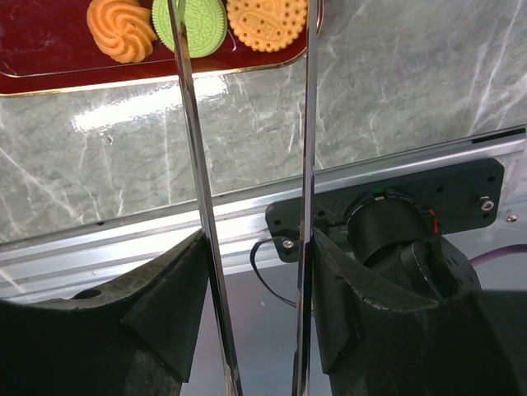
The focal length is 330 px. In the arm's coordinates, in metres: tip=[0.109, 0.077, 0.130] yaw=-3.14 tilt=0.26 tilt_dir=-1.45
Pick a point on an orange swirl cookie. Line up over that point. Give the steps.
Orange swirl cookie: at (119, 26)
Going straight down, the gripper lands at: (269, 127)
Error right in the image ≈ -0.091 m
Error up in the image ≈ 0.072 m
Image right, in the arm's axes = (cos(yaw), sin(yaw)) = (cos(-3.14), sin(-3.14)) = (-1.000, -0.002)
Image up, in the arm's axes = (-sin(yaw), cos(yaw)) = (0.002, -1.000)
Move = error right * image right + error up * image up = -0.091 * (-1.000, -0.002) + 0.072 * (0.002, -1.000) = (0.091, -0.072) m
Goal = tip + move = (0.109, 0.077) + (0.091, -0.072) = (0.200, 0.005) m
Distance to move = sqrt(0.091^2 + (-0.072)^2) = 0.116 m
Lined up before the move (within 0.02 m)? 0.116 >= 0.02, so no
